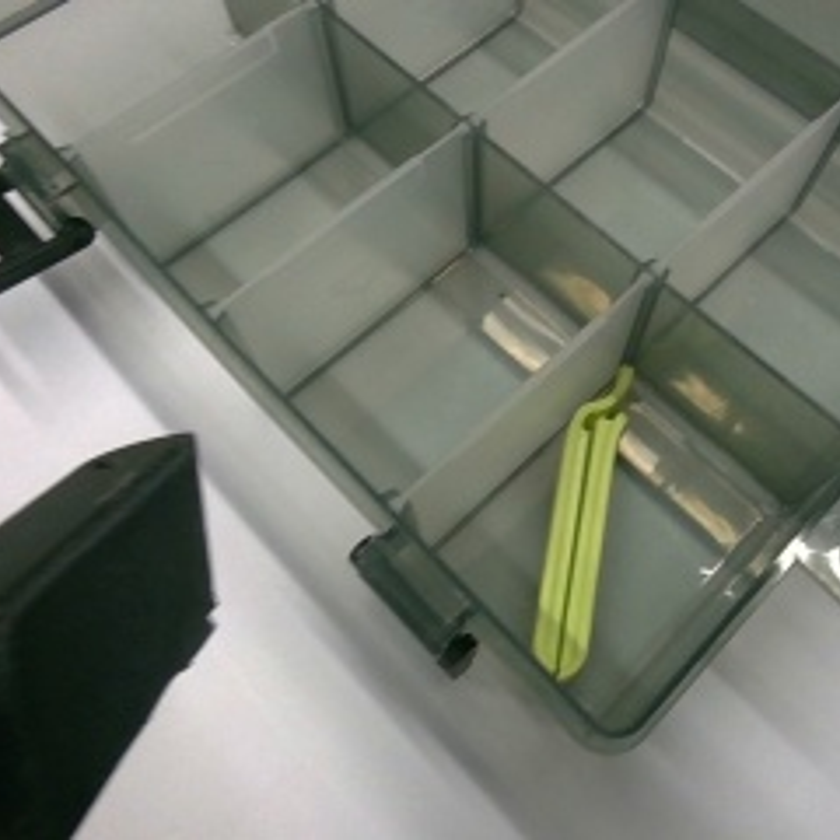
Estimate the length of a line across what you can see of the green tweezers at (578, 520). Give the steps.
Real span ~ 1.2 cm
Edges: (549, 516), (608, 525)
Span in pixels = sqrt((608 - 549)**2 + (525 - 516)**2) = 60 px
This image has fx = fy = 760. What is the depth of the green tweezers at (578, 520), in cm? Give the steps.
Depth = focal length * real span / span in pixels = 760 * 1.2 / 60 = 15.2 cm
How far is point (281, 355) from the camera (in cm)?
15.7
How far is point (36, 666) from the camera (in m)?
0.06
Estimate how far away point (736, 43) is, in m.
0.17
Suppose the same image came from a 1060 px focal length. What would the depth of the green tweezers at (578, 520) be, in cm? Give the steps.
Depth = focal length * real span / span in pixels = 1060 * 1.2 / 60 = 21.2 cm
